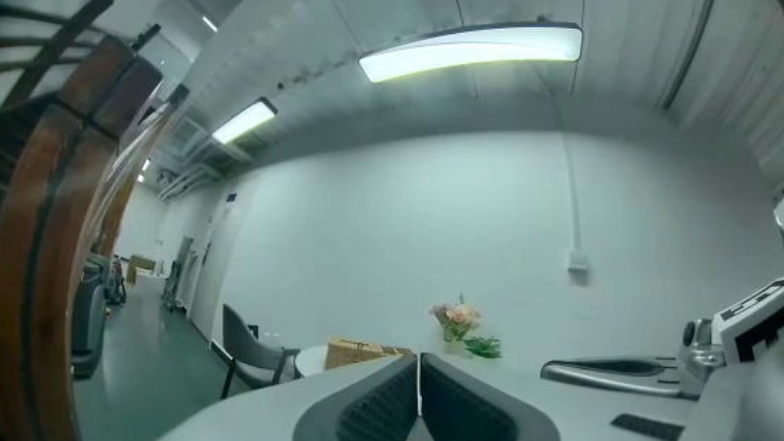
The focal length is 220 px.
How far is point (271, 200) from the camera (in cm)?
204.7
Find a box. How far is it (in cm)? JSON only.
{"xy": [367, 351], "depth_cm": 65.6}
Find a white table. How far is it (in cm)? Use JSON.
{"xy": [305, 361], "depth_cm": 66.1}
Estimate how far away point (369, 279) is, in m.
1.338
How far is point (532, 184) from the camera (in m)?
1.156
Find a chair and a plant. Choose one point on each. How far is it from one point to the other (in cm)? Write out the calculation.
Chair: at (248, 351), depth ~ 90.0 cm
Plant: at (483, 347), depth ~ 88.9 cm
Gap across the image ~ 118.0 cm
Depth gap = 90.0 - 88.9 = 1.1 cm
Total distance = sqrt(gap across the image**2 + depth gap**2) = sqrt(118.0**2 + 1.1**2) = 118.0 cm
